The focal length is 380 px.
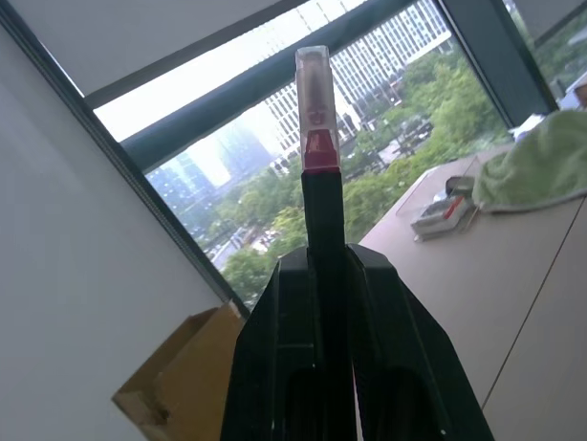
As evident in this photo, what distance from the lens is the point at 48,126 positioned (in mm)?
630

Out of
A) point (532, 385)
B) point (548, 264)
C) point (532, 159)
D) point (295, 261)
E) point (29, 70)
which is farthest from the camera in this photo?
point (29, 70)

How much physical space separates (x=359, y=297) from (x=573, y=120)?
1.816 ft

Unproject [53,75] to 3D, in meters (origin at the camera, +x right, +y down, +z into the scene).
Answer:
(-0.404, -0.245, 0.624)

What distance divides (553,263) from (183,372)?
0.373m

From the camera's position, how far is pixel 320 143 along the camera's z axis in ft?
0.301

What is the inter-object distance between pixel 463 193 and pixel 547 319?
28.5 cm

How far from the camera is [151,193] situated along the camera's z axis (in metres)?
0.716

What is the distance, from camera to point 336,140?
0.308 ft

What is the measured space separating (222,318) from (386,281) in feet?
1.191

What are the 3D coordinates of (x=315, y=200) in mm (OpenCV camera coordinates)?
(5, -5, 89)

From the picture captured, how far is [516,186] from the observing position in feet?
1.545

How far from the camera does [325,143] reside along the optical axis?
0.300 ft

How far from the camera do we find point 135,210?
69.1 centimetres

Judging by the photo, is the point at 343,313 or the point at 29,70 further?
the point at 29,70

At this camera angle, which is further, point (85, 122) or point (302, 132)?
point (85, 122)

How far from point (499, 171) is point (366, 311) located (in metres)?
0.517

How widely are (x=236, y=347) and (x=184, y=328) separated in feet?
1.478

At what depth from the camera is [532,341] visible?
0.303 meters

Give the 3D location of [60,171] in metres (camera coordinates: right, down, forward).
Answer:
(-0.395, -0.083, 0.632)

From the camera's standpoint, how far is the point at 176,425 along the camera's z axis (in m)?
0.356

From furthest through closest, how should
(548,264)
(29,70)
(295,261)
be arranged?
1. (29,70)
2. (548,264)
3. (295,261)

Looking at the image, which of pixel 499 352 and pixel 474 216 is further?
pixel 474 216
